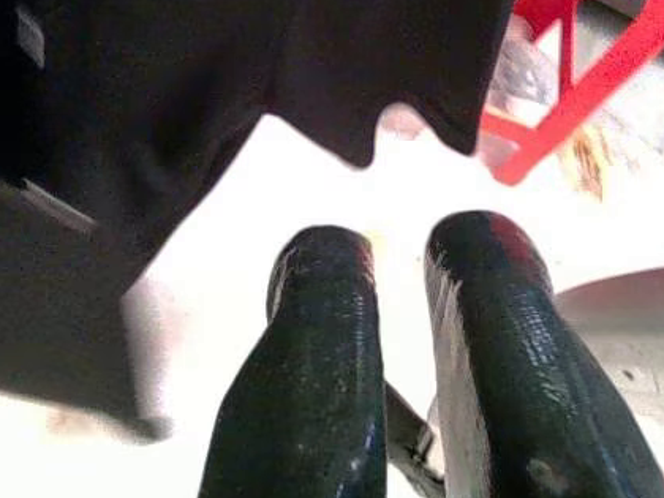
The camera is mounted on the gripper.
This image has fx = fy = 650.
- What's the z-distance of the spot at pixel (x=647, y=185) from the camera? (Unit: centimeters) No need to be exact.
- approximately 106 cm
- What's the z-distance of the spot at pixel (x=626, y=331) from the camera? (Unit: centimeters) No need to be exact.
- approximately 35 cm
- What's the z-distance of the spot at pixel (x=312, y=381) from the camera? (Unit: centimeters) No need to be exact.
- approximately 6 cm
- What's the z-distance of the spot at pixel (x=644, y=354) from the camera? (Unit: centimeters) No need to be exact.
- approximately 33 cm
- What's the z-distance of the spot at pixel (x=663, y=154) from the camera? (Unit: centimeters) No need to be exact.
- approximately 111 cm
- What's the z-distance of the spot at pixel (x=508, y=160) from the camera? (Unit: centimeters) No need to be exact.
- approximately 92 cm
